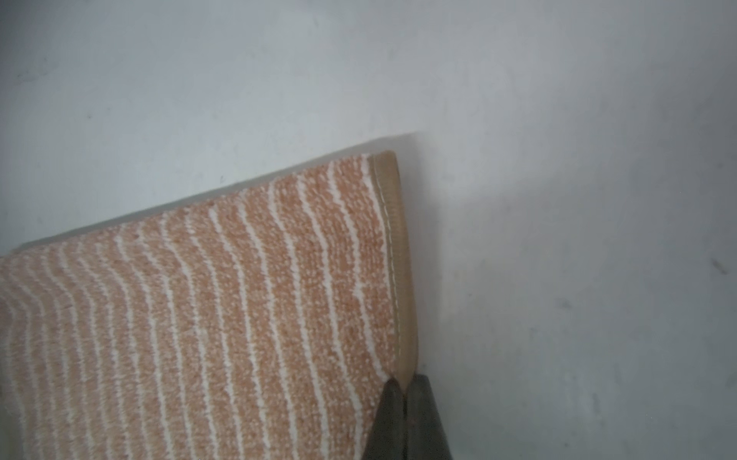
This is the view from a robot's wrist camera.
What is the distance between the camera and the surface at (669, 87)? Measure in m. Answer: roughly 0.077 metres
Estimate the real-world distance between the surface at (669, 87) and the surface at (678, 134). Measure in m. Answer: roughly 0.014 metres
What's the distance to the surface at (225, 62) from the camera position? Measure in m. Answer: roughly 0.117 metres
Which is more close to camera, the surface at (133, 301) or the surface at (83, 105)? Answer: the surface at (133, 301)
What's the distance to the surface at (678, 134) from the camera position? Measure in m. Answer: roughly 0.077 metres
